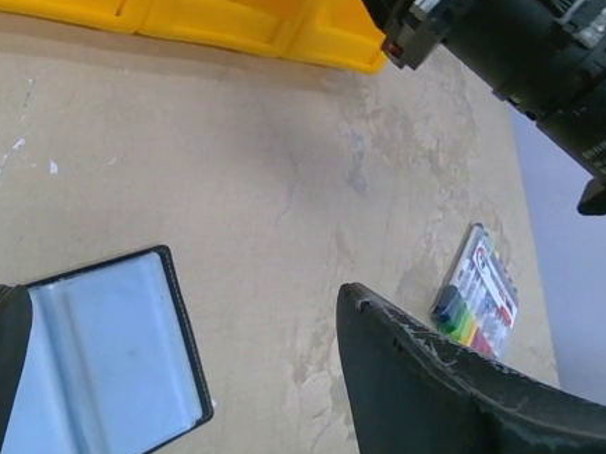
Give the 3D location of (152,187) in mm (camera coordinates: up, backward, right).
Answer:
(23, -343, -89)

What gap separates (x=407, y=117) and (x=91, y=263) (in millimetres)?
372

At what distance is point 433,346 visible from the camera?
0.105m

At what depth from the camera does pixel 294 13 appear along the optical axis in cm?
38.6

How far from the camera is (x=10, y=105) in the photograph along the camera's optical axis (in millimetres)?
282

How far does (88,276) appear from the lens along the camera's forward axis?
0.295 metres

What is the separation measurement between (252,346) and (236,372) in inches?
0.84

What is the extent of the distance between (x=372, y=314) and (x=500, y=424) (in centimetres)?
5.2

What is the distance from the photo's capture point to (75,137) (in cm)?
30.8

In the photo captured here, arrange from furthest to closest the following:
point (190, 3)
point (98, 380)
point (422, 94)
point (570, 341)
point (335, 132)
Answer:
point (570, 341)
point (422, 94)
point (335, 132)
point (190, 3)
point (98, 380)

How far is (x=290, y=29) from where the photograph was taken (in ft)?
1.293

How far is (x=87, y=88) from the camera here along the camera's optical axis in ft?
1.045

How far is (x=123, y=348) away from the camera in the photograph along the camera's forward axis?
0.300 m

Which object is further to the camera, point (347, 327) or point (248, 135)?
point (248, 135)

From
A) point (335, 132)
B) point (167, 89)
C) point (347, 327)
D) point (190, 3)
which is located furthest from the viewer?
point (335, 132)

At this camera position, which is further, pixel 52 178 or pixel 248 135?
pixel 248 135

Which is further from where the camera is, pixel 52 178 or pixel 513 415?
pixel 52 178

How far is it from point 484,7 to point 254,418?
264 millimetres

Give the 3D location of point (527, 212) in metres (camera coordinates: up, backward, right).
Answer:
(0.019, -0.766, 0.264)

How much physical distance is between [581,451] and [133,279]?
0.920ft

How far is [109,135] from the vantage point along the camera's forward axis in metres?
0.326

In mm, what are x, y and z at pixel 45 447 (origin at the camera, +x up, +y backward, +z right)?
(-100, -259, -116)

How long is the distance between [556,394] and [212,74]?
34.6cm
